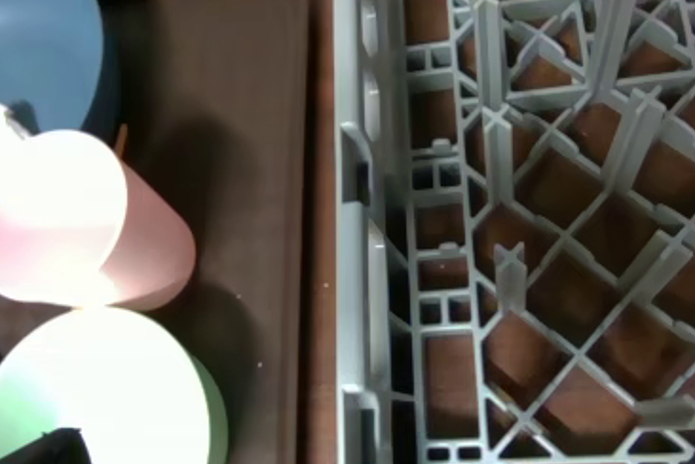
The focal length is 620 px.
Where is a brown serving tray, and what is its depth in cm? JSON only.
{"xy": [207, 12], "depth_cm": 38.0}
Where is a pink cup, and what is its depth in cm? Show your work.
Position in the image: (80, 240)
Edge pixels: (78, 306), (87, 135)
Size in the image = √((87 - 78)² + (306 - 135)²) = 171 px
True size ≈ 7.4 cm
Depth = focal length × true size / size in the image = 620 × 7.4 / 171 = 26.8 cm
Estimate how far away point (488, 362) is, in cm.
28.9
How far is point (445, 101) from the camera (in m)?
0.323
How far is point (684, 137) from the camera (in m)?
0.283
